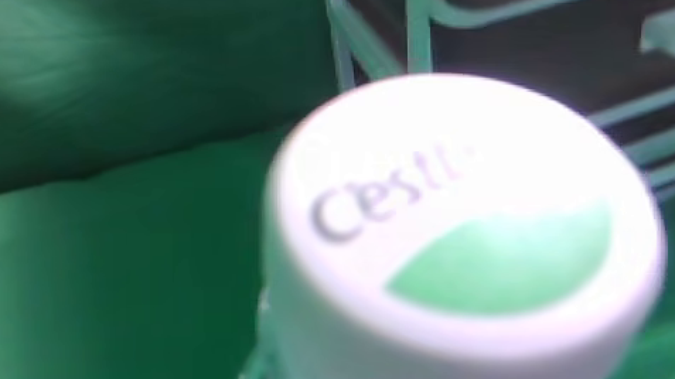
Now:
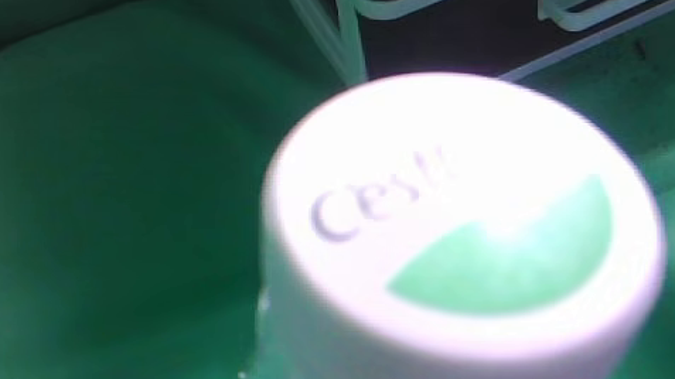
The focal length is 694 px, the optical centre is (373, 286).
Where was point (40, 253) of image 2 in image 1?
[103, 371]
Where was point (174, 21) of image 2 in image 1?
[253, 158]
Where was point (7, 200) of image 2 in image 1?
[78, 316]
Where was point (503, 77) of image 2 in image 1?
hidden
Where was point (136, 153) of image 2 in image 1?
[207, 278]
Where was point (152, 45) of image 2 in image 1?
[230, 179]
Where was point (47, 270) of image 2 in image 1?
out of view
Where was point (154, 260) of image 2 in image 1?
out of view
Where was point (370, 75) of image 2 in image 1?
hidden
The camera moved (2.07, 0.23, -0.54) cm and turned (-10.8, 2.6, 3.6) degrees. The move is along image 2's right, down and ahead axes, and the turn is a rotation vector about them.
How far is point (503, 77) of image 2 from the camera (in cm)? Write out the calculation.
In image 1: hidden, so can't triangulate
Estimated depth: about 49.6 cm
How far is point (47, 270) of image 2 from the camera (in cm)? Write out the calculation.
In image 1: out of view, so can't triangulate
Estimated depth: about 44.7 cm
